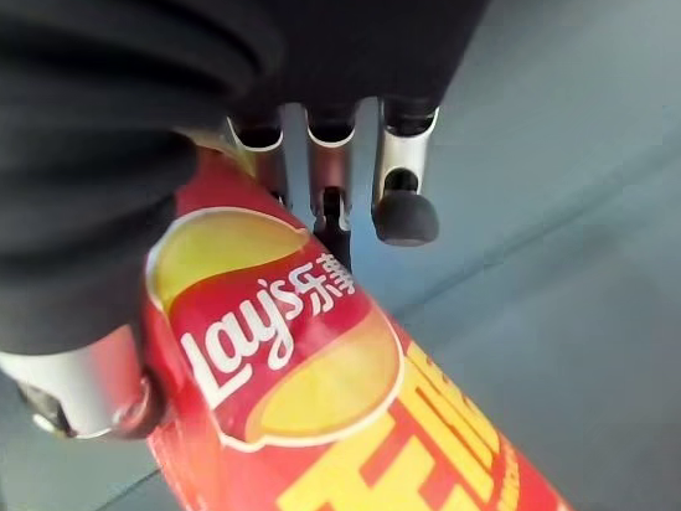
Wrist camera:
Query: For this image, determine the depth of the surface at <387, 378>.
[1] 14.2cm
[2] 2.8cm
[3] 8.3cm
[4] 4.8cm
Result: 3
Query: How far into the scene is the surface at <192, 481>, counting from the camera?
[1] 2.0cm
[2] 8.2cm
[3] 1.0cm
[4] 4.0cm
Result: 2
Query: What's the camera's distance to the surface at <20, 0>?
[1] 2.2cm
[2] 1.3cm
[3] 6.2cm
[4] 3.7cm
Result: 4
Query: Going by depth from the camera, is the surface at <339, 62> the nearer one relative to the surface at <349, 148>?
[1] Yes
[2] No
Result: 1
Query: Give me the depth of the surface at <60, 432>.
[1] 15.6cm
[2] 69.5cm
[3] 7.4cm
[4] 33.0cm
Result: 3
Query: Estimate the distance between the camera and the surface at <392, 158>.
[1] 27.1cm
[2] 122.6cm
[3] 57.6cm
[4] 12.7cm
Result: 4
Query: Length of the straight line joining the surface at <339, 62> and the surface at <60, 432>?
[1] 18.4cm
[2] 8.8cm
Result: 2
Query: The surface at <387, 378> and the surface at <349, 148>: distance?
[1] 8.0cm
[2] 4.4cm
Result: 1
